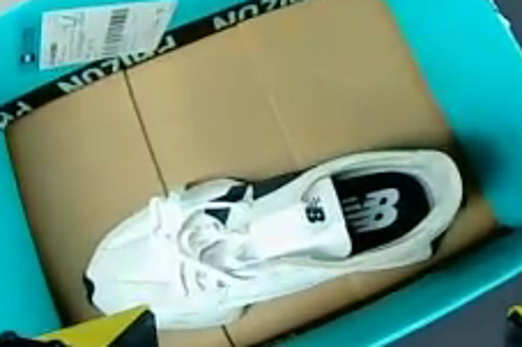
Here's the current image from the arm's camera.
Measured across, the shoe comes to 8 cm.
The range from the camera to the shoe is 31 cm.
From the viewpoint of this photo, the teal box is 34 cm away.
